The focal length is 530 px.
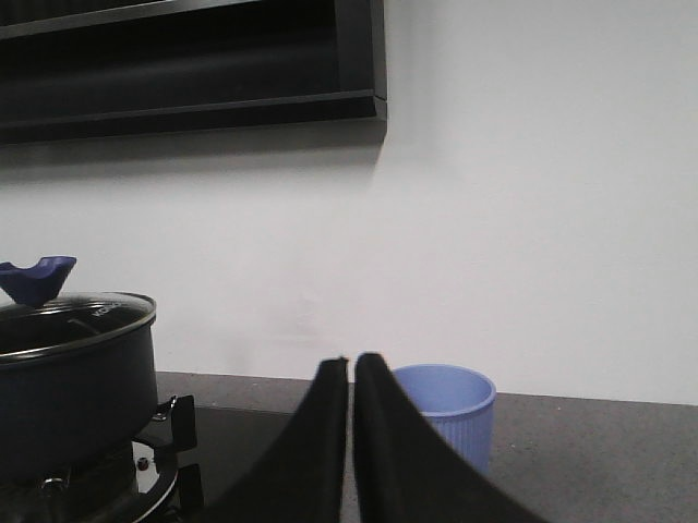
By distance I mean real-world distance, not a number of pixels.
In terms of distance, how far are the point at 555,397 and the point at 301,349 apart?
296mm

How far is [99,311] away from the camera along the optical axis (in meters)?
0.43

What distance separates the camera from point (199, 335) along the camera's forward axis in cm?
70.0

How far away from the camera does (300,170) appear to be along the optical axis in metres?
0.62

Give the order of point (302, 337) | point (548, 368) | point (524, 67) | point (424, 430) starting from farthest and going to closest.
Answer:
point (302, 337) → point (548, 368) → point (524, 67) → point (424, 430)

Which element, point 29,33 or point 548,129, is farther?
point 29,33

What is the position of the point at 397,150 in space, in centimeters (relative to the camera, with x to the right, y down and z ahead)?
(4.9, -10.9, 58.7)

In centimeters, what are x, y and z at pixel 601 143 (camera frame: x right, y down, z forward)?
(24.2, -10.4, 52.5)

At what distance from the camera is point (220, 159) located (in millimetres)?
649

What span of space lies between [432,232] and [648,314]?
23.1 cm

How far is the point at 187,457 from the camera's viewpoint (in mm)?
492

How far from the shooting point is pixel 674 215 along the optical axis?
518mm

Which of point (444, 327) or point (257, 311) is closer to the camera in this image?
point (444, 327)

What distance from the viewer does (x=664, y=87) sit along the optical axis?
50.0cm

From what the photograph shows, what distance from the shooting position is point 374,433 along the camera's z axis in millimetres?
80

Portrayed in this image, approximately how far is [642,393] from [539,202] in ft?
0.74

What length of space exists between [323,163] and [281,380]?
0.27 metres

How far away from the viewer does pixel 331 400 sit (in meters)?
0.09

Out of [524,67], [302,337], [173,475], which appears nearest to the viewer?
[173,475]

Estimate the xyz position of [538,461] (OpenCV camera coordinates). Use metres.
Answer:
(0.159, 0.181, 0.461)

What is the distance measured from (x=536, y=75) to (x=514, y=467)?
0.37 m

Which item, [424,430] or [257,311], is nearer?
[424,430]

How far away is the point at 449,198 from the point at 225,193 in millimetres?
273
